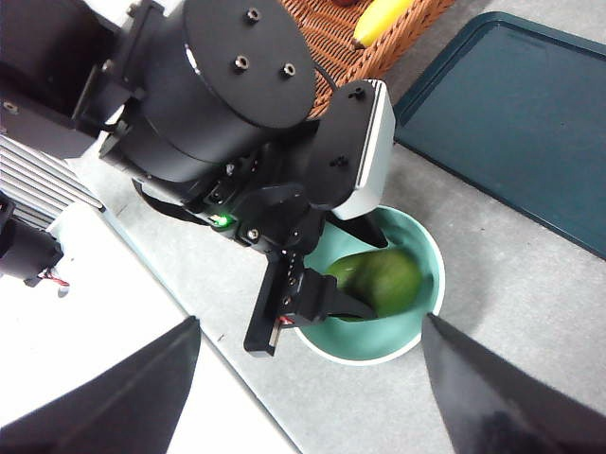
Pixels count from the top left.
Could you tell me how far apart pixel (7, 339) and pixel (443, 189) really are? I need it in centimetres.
52.1
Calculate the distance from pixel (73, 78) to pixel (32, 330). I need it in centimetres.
43.3
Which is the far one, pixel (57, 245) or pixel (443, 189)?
pixel (57, 245)
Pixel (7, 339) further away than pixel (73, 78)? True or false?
True
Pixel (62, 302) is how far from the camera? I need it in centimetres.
49.3
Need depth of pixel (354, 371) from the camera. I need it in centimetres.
34.2
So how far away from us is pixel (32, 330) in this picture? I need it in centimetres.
49.5
